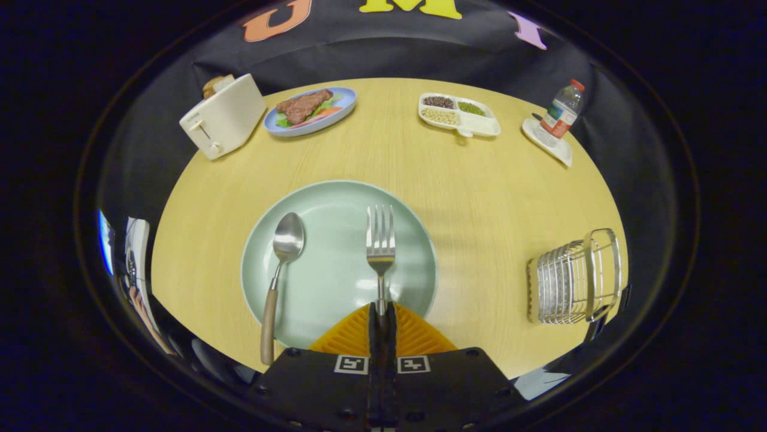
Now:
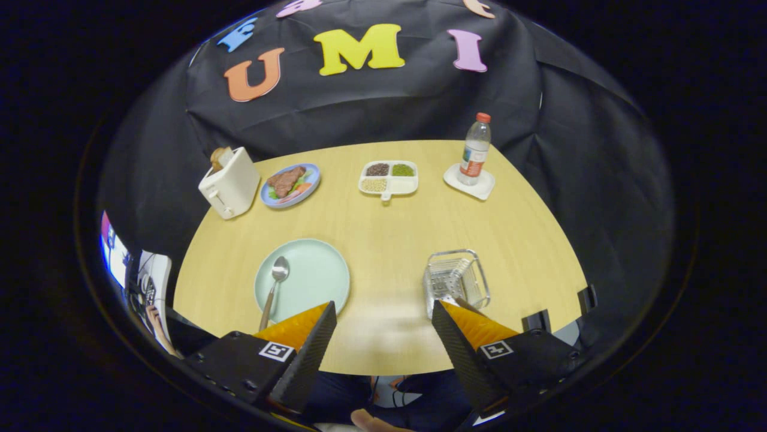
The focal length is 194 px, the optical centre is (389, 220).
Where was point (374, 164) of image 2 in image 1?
[433, 96]
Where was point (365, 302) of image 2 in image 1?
[452, 301]
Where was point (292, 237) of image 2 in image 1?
[312, 179]
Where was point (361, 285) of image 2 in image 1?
[445, 270]
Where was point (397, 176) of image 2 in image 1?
[469, 113]
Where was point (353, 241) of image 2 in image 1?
[422, 190]
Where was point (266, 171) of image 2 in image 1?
[277, 102]
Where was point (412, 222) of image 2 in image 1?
[502, 174]
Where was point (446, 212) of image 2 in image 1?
[535, 170]
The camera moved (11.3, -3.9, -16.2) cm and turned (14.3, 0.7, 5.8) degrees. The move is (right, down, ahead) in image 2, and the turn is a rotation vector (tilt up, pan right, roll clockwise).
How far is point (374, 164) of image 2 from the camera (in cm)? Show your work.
Match in image 1: (433, 96)
Lens distortion: too large to triangulate
Estimated depth ≈ 58.4 cm
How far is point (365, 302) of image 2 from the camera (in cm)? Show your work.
Match in image 1: (452, 301)
Lens distortion: too large to triangulate
Estimated depth ≈ 30.5 cm
